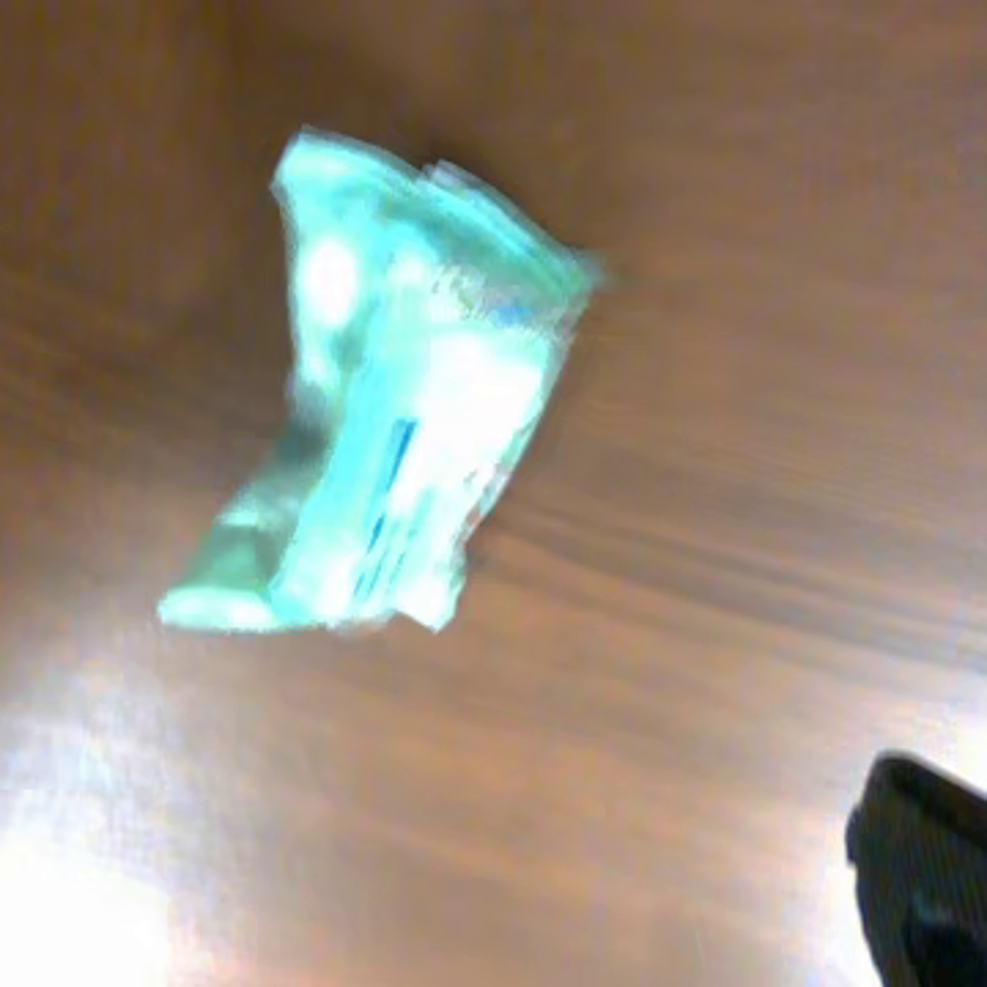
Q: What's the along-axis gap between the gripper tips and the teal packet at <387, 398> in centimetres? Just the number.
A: 11.5
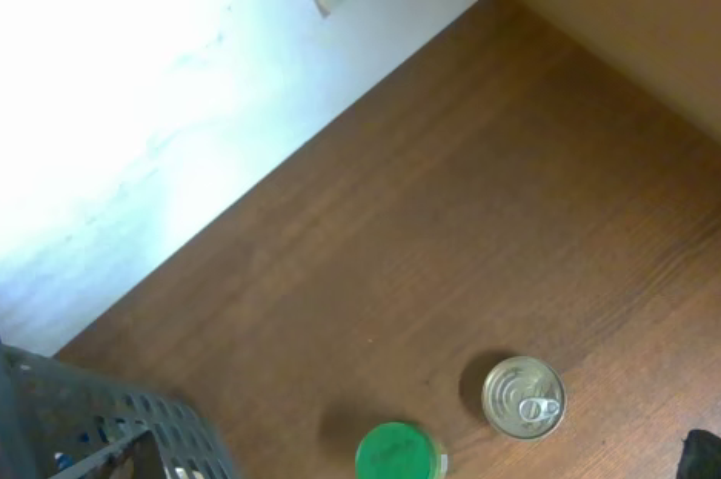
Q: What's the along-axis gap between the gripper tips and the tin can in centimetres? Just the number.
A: 29.9
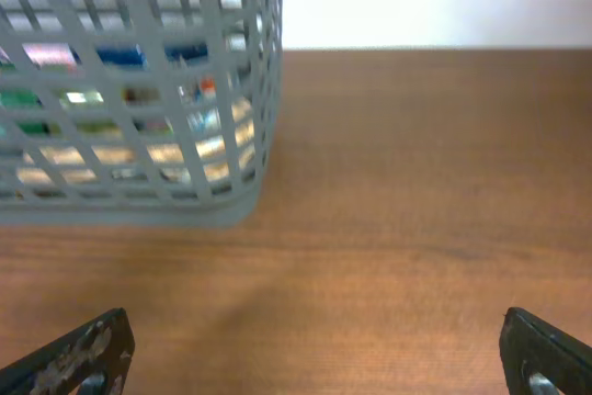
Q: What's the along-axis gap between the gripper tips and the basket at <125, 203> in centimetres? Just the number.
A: 19.5
